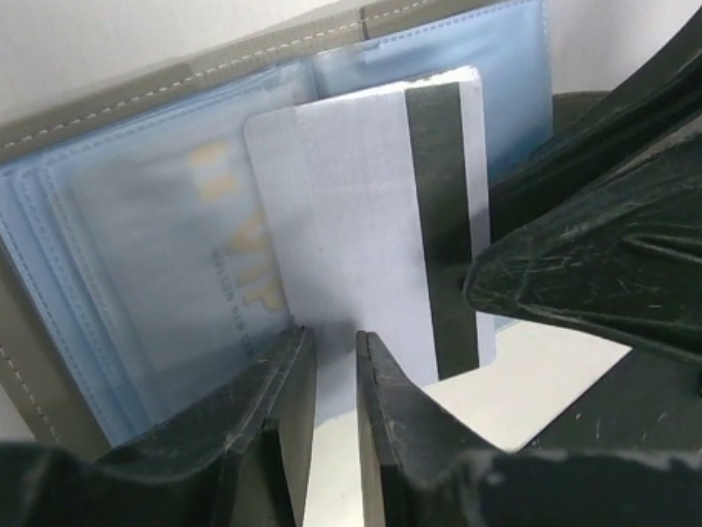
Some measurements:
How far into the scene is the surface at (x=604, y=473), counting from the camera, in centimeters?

approx. 3.2cm

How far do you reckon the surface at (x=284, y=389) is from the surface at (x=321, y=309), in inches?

approx. 1.7in

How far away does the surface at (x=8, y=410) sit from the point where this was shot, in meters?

approx. 0.119m

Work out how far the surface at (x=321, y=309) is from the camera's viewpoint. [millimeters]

approx. 148mm

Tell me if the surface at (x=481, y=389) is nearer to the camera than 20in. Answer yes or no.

yes

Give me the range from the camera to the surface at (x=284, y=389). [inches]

approx. 4.2in

